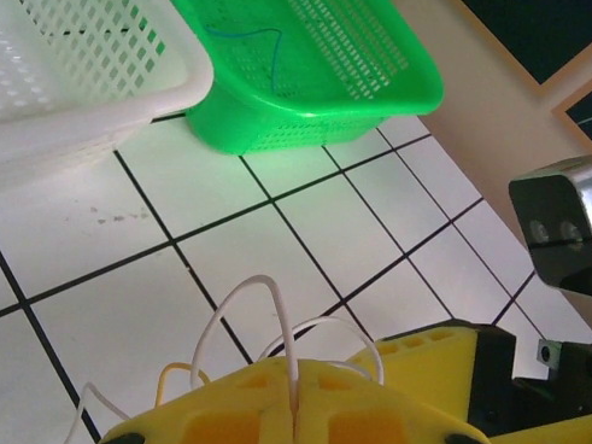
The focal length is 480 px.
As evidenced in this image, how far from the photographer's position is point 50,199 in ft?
0.966

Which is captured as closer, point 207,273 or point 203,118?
point 207,273

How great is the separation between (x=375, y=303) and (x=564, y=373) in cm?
23.2

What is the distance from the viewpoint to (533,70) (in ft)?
1.866

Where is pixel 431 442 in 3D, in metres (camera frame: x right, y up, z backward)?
(0.018, -0.029, -0.064)

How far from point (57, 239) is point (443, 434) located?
0.275 meters

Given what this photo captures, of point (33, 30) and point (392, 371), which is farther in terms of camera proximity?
point (33, 30)

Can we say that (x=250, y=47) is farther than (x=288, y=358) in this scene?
Yes

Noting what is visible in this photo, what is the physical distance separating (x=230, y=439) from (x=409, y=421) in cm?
2.7

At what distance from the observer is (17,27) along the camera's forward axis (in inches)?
13.42

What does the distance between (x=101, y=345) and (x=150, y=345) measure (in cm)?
2.7

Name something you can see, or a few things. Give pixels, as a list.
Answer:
- whitish cord (292,334)

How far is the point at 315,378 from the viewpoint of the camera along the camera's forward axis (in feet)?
0.271

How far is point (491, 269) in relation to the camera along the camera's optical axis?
1.668ft

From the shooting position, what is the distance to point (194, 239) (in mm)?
336

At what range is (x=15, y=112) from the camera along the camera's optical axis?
30.7 cm

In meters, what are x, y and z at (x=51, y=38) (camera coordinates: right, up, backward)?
(-0.178, 0.133, -0.335)

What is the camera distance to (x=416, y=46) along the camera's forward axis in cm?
47.0
